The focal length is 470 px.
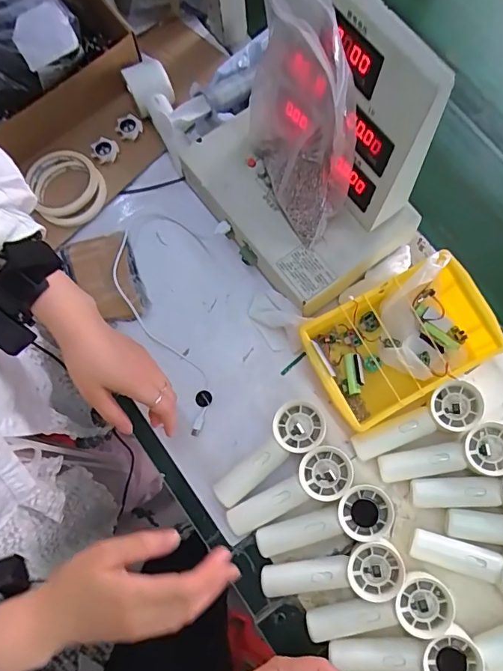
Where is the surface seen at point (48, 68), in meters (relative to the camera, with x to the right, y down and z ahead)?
(-0.254, -0.333, 0.665)

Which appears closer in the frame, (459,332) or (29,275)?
(29,275)

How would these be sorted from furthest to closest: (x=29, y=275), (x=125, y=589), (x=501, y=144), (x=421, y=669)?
1. (x=501, y=144)
2. (x=421, y=669)
3. (x=29, y=275)
4. (x=125, y=589)

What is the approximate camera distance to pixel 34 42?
0.65 meters

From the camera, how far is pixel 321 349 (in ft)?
1.82

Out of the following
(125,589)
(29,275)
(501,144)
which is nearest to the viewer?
(125,589)

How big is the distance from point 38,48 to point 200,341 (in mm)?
417

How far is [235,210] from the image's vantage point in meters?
0.59

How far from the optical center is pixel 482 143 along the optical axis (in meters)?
0.65

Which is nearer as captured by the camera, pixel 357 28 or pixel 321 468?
pixel 357 28

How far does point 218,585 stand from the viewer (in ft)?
1.11

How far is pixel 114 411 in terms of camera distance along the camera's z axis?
45.8 cm

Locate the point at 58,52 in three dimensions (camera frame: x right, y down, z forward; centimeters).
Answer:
(-23.8, -34.9, 65.7)

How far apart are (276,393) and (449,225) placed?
0.32 m

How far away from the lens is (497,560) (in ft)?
1.49

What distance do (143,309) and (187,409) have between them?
0.450 ft

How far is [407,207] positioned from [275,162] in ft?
0.53

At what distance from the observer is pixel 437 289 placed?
1.807 feet

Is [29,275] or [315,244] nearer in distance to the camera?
[29,275]

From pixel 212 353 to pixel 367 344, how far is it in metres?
0.19

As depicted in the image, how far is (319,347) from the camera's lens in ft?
1.81

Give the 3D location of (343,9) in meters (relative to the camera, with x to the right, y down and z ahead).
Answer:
(0.082, -0.281, 0.440)

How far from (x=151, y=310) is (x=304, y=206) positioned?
0.742ft
